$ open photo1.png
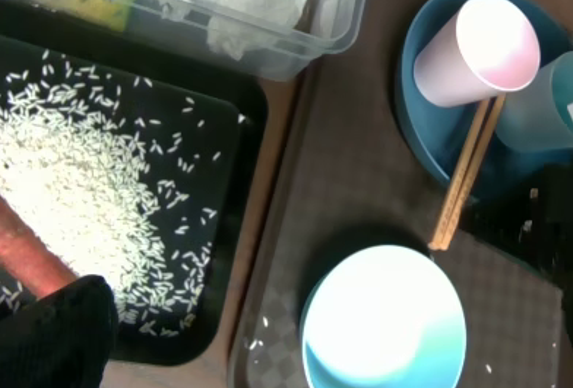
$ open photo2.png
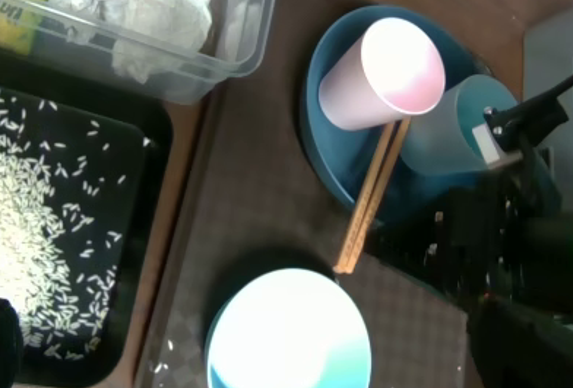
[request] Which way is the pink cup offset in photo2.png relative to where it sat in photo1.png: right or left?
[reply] Left
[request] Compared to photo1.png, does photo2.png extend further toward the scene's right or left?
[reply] Right
